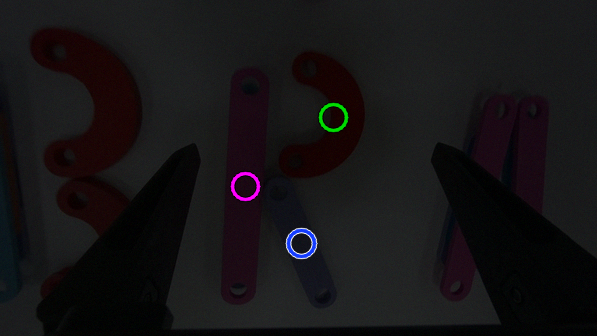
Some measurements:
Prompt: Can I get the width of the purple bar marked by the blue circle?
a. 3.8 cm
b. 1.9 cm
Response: b. 1.9 cm

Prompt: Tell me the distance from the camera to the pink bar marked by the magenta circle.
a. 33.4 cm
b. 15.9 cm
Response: b. 15.9 cm

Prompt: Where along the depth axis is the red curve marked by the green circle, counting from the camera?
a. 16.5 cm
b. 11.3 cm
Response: a. 16.5 cm

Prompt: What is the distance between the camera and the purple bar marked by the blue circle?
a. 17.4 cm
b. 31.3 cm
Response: a. 17.4 cm

